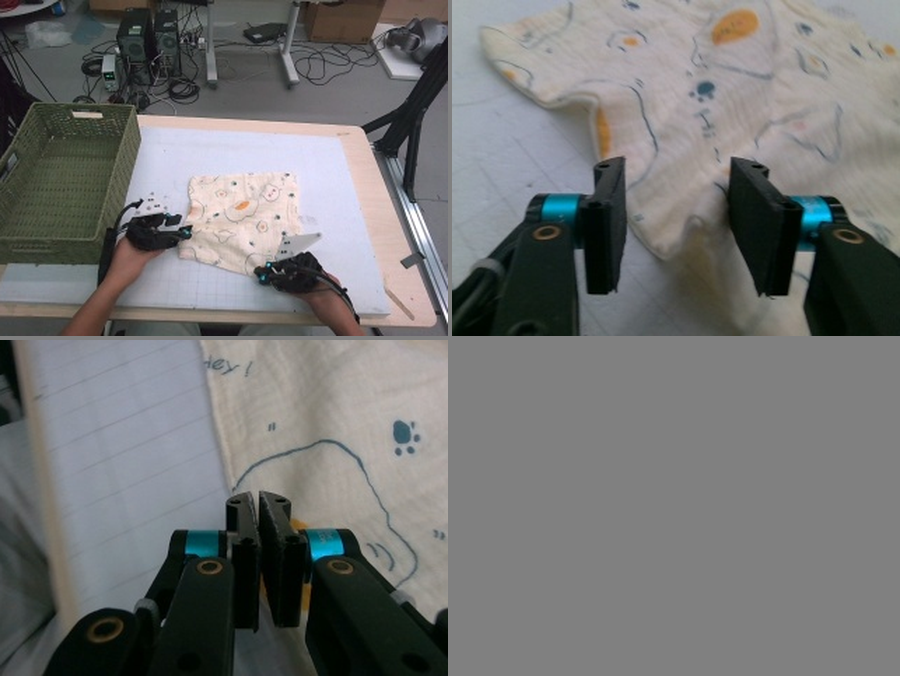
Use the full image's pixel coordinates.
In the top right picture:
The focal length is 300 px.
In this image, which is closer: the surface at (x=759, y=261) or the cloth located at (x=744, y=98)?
surface at (x=759, y=261)

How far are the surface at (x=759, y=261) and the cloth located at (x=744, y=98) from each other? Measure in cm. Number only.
11.9

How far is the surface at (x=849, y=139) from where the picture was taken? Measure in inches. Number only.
7.2

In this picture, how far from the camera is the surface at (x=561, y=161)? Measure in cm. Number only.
14.0

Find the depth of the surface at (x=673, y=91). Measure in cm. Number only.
18.3

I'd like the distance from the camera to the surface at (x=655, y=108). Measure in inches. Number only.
6.6

